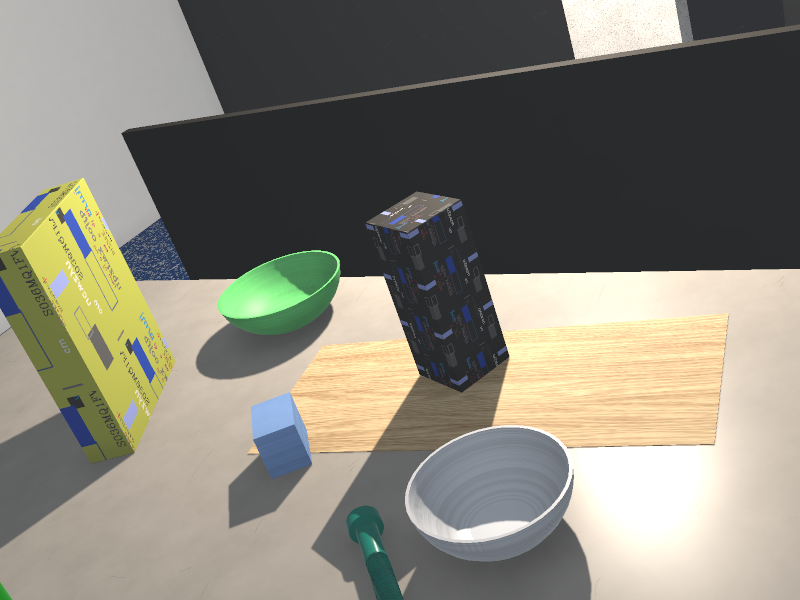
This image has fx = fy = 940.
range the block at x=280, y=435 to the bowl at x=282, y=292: 403 millimetres.
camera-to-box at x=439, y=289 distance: 926 millimetres.
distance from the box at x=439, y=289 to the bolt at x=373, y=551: 275 millimetres.
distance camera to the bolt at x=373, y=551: 769 millimetres.
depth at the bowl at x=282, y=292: 1299 millimetres.
